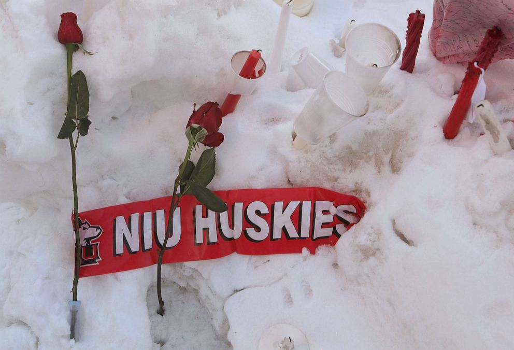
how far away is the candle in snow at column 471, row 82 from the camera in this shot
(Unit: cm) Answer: about 80.3 centimeters
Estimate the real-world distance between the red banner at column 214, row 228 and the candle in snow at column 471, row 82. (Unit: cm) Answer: about 45.4 centimeters
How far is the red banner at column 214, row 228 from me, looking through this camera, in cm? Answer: about 92.6 centimeters
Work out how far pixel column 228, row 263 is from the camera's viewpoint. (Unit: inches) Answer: about 36.8 inches
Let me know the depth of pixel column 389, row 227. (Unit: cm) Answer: about 83.2 centimeters
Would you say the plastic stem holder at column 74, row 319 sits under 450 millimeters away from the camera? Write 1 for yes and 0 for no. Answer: 0
